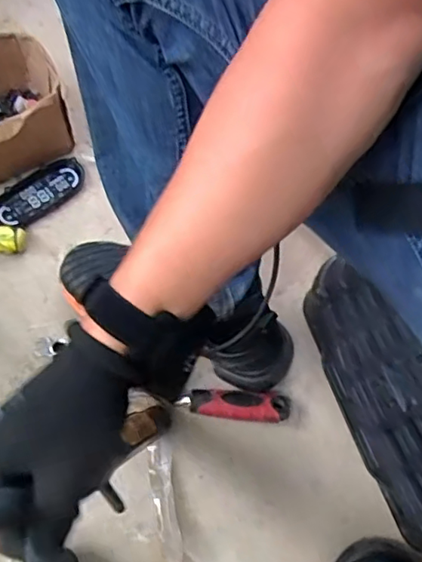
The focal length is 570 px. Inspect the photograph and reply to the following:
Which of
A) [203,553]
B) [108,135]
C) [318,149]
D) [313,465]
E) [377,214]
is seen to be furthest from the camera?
[313,465]

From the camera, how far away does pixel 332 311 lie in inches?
23.26

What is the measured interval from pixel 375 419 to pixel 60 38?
0.694 m

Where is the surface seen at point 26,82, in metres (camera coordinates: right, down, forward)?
(-0.254, -0.272, 0.782)

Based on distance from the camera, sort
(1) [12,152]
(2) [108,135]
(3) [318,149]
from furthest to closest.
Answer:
(1) [12,152] > (2) [108,135] > (3) [318,149]

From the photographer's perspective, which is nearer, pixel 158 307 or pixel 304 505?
pixel 158 307

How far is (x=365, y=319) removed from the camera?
55.0cm

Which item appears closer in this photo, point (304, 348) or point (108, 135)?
point (108, 135)

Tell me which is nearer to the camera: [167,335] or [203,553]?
[167,335]

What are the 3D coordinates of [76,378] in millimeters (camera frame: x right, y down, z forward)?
(-76, 55, 318)

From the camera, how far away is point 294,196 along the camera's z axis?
1.052 ft

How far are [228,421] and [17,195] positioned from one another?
0.382 meters

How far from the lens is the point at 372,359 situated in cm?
55.0

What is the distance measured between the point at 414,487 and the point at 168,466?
0.235m

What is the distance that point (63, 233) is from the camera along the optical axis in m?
0.686

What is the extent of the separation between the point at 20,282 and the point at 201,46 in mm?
405

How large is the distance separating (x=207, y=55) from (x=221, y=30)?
0.054ft

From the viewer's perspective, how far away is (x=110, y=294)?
0.324 metres

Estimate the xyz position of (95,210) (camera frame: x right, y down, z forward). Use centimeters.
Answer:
(-14.3, -8.6, 70.3)

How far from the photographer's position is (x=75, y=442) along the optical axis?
31.4 centimetres

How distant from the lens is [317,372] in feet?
2.110

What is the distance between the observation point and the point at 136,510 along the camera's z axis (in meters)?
0.565

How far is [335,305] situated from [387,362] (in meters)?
0.082
